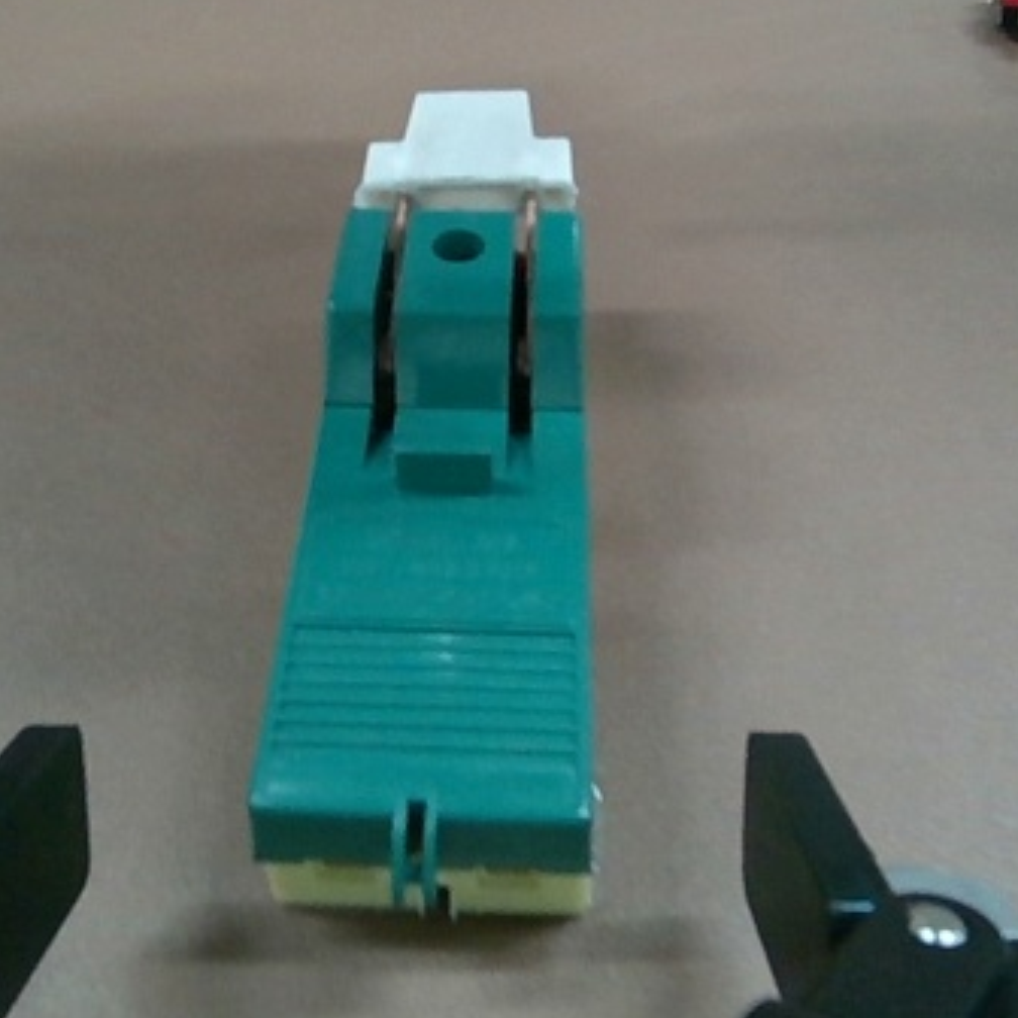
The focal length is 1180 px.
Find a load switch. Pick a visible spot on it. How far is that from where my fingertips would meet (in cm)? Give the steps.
Where the fingertips would meet: pixel (414, 802), depth ≈ 16.4 cm
Load switch: pixel (434, 622), depth ≈ 16.1 cm
Ahead = object depth − fingertip depth = 16.1 − 16.4 = -0.3 cm
Right of the fingertips ≈ 0.3 cm
Down from the fingertips ≈ -2.6 cm
Total distance = √(ahead² + right² + down²) = √((-0.3)² + 0.3² + (-2.6)²) = 2.6 cm
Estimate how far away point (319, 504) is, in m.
0.176
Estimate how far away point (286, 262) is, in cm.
27.0
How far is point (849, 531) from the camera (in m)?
0.210
